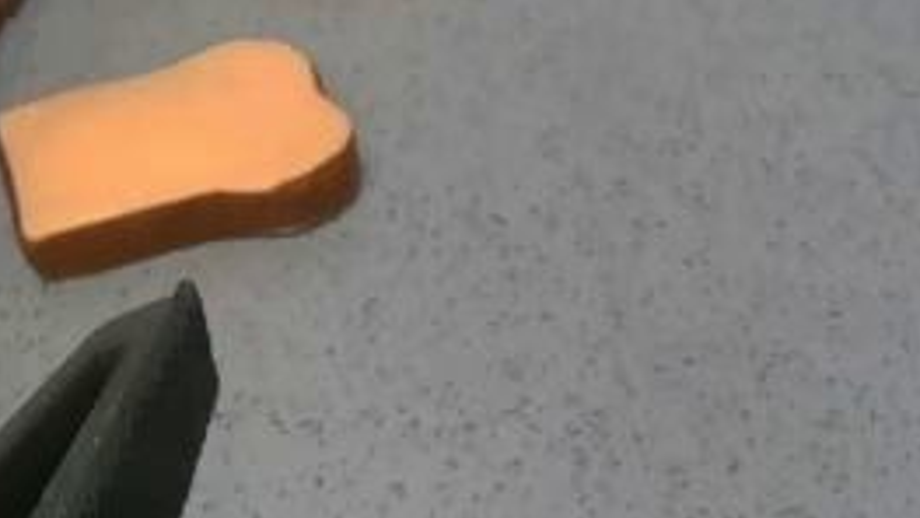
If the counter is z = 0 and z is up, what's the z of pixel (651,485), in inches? around 0.0 inches
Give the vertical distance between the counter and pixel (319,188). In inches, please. around 0.6 inches
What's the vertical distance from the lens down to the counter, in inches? around 9.9 inches
